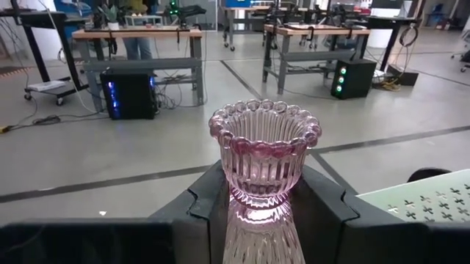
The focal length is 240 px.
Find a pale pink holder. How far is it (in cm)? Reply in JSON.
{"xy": [265, 131], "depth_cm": 10.5}
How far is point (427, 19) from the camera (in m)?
6.099
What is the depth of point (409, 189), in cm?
18.5
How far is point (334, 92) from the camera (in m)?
3.393
